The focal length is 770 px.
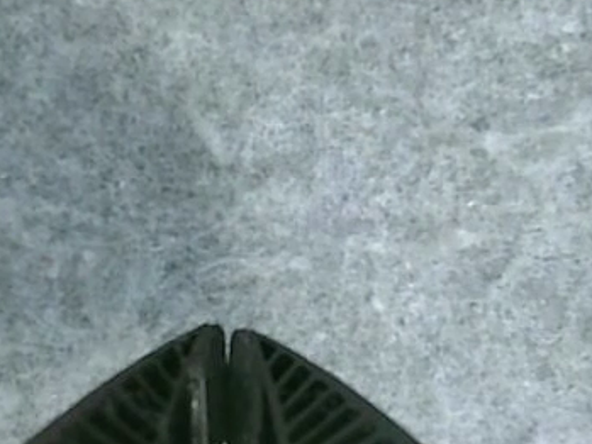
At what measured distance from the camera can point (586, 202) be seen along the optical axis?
0.470 ft

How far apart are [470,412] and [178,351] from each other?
6.1 centimetres

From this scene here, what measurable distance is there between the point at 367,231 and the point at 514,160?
1.19 inches

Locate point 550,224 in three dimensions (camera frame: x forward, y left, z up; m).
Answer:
(0.144, -0.047, 0.000)

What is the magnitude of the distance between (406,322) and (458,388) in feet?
0.053

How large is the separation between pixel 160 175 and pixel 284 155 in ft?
0.076

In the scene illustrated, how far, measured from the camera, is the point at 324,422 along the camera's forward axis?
103mm

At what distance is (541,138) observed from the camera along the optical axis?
0.142m

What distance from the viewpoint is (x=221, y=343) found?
0.126 meters

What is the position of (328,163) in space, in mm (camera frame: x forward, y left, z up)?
(143, -6, 11)

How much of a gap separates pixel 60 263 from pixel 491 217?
8.1 centimetres

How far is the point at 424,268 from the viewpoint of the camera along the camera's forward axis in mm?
145

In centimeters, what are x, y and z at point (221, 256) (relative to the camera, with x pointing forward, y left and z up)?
(14.4, 1.4, -0.6)

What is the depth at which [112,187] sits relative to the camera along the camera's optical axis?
0.143 metres

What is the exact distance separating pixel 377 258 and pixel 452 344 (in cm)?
2.2

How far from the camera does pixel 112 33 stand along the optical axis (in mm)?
141

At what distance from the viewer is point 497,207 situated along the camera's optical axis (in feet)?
0.471

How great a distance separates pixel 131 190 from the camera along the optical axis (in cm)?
14.3
